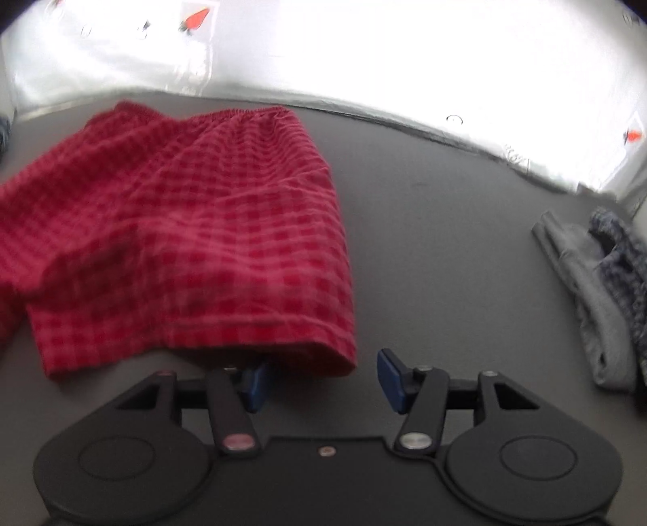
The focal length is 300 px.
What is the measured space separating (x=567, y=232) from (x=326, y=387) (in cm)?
35.8

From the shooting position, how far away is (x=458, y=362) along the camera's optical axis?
0.194 metres

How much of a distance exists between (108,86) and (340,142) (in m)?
0.557

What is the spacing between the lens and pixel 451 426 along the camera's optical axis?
147 mm

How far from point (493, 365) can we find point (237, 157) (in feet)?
0.994

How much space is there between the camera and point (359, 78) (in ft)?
1.306

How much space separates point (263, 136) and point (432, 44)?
290 mm

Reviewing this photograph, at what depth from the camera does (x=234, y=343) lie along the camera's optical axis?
0.424 feet

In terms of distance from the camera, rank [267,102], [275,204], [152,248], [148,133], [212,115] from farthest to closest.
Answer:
[267,102]
[212,115]
[148,133]
[275,204]
[152,248]

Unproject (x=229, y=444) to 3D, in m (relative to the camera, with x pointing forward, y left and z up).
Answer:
(0.053, 0.021, -0.034)

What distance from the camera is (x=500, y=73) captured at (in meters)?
0.332

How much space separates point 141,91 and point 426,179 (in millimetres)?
583

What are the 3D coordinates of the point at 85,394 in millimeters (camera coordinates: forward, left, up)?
(128, 149, -70)

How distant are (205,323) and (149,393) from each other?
0.059 metres

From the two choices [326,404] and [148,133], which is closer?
[326,404]

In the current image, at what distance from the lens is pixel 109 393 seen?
13.4 cm

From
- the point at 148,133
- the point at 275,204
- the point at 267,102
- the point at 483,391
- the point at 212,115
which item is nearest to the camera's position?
the point at 483,391

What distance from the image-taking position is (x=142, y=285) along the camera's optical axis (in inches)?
6.10

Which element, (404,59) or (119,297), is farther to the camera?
(404,59)

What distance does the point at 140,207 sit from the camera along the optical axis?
0.216m

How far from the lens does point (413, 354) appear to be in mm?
193

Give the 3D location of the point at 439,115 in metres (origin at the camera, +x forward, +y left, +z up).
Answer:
(0.431, -0.185, 0.278)

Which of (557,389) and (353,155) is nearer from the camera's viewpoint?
(557,389)
